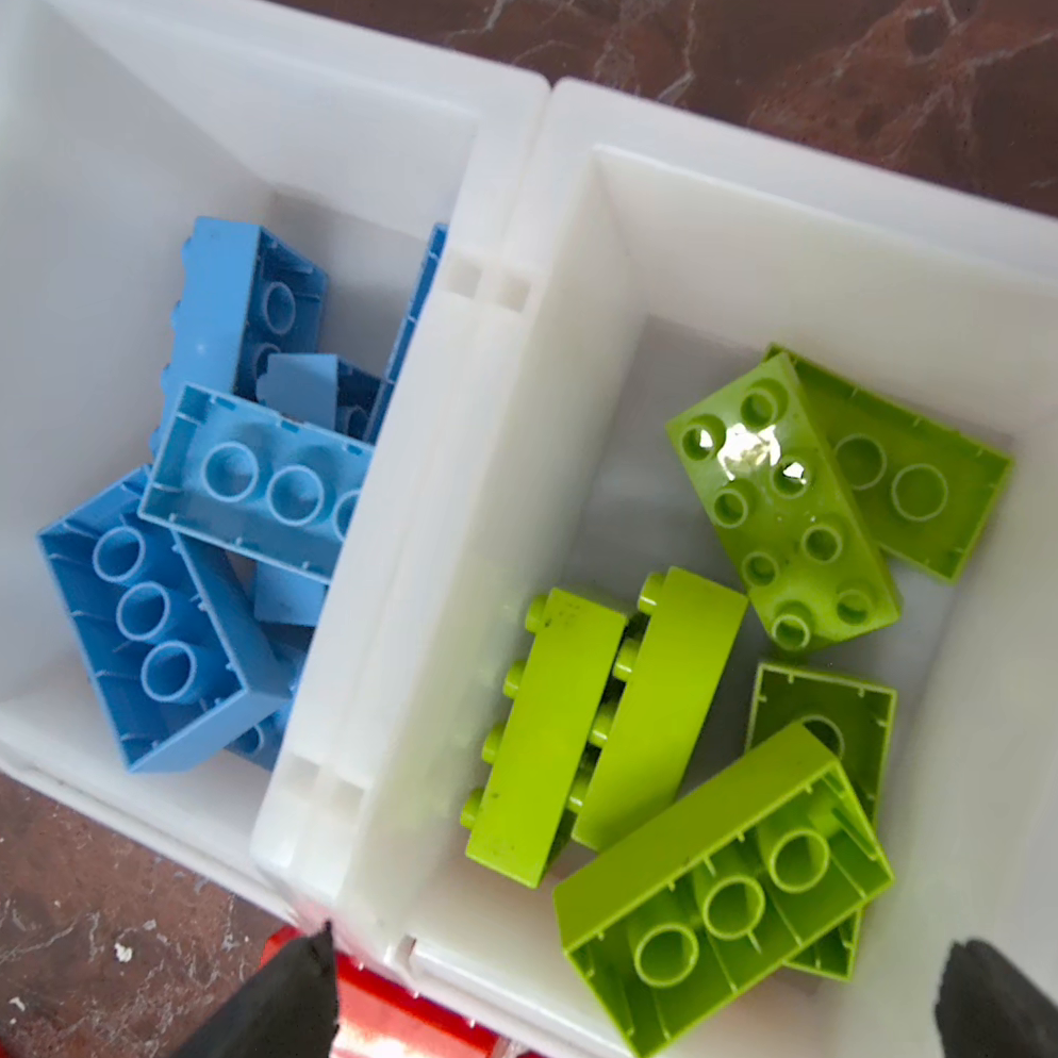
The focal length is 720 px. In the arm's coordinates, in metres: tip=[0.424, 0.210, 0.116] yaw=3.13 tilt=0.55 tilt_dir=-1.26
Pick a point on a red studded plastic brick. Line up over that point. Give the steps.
Red studded plastic brick: pixel (410, 1046)
Going straight down, the gripper lands at: (666, 846)
Gap right in the picture ≈ -0.066 m
Gap up in the picture ≈ -0.057 m
Picture right, in the arm's axes = (cos(yaw), sin(yaw)) = (cos(3.13), sin(3.13)) = (-1.000, 0.012)
Picture up, in the arm's axes = (-sin(yaw), cos(yaw)) = (-0.012, -1.000)
Move = gap right × picture right + gap up × picture up = -0.066 × (-1.000, 0.012) + (-0.057) × (-0.012, -1.000) = (0.067, 0.056) m
Target = tip + move = (0.424, 0.210) + (0.067, 0.056) = (0.491, 0.266) m
Distance to move = √(0.067² + 0.056²) = 0.087 m
Lined up already (within 0.02 m)? 0.087 ≥ 0.02, so no
